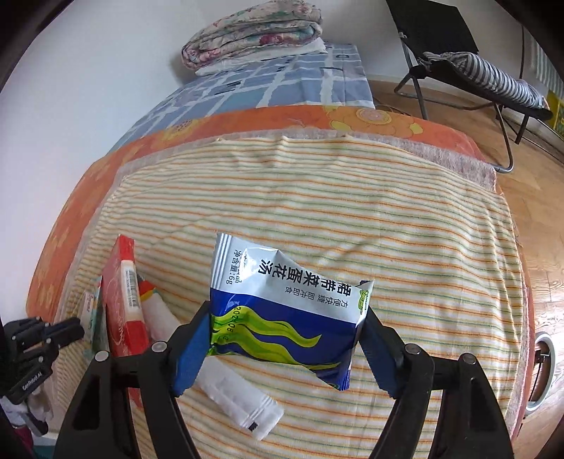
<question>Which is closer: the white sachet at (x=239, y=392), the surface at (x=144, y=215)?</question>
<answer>white sachet at (x=239, y=392)</answer>
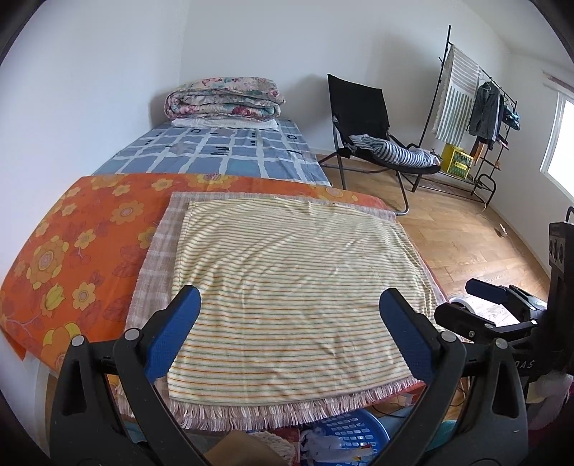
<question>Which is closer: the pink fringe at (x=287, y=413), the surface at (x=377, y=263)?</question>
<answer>pink fringe at (x=287, y=413)</answer>
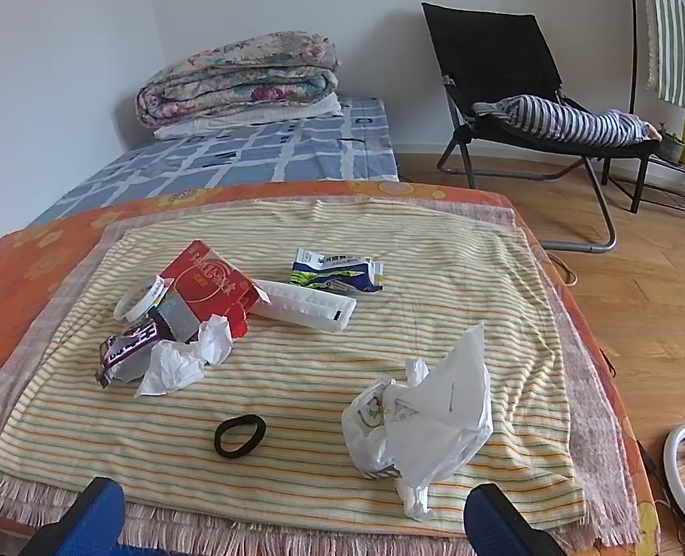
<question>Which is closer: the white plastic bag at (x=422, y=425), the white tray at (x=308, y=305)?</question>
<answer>white plastic bag</answer>
